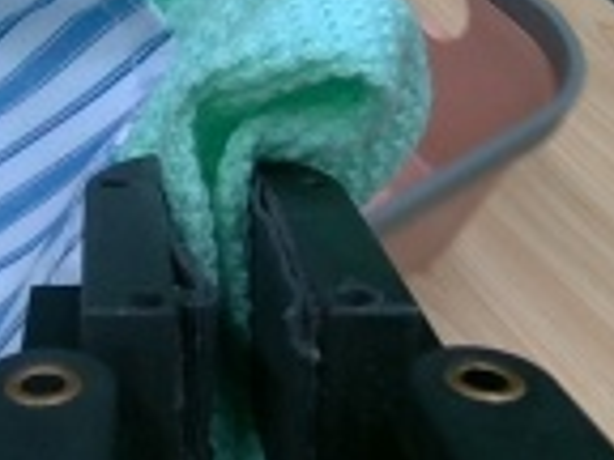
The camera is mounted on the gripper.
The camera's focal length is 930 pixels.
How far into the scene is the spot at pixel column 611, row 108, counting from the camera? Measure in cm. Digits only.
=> 42.5
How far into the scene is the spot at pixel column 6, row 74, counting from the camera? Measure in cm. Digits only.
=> 11.8
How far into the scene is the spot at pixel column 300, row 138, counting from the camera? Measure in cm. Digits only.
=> 10.1
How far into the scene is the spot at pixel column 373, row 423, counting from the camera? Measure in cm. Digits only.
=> 7.8
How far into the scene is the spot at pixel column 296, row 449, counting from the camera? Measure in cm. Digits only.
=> 8.0
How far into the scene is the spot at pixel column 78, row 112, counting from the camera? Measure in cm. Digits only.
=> 11.8
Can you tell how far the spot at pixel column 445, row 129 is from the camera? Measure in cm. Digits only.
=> 35.8
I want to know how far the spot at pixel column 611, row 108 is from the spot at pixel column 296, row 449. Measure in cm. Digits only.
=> 37.5
